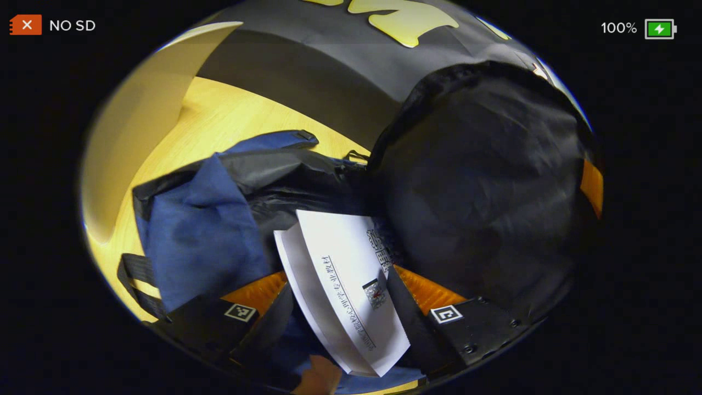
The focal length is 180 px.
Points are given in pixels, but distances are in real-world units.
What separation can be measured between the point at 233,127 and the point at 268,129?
0.068 m

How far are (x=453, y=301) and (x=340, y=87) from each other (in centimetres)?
47.9

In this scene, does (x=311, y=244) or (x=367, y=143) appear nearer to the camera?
(x=311, y=244)

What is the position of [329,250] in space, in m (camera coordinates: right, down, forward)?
(-0.015, 0.041, 0.115)

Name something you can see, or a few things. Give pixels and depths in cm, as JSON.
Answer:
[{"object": "white book", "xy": [346, 274], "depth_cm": 11.2}, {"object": "open bag", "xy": [202, 220], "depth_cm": 9.1}, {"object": "table", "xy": [219, 117], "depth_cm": 19.6}]

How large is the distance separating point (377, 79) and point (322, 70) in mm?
133

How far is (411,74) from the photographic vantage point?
0.320 m

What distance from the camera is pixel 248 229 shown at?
11.7 cm

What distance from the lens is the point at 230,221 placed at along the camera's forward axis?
0.107 meters

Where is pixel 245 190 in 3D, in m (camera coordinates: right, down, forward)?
(-0.086, -0.007, 0.124)

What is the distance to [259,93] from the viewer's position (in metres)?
0.306

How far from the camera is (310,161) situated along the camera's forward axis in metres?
0.168

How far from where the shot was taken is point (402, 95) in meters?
0.370

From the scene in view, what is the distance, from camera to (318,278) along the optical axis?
0.098 meters

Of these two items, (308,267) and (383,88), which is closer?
(308,267)

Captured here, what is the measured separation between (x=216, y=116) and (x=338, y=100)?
29.9cm

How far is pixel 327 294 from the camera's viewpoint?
0.094 metres

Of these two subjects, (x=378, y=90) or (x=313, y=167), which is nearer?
(x=313, y=167)
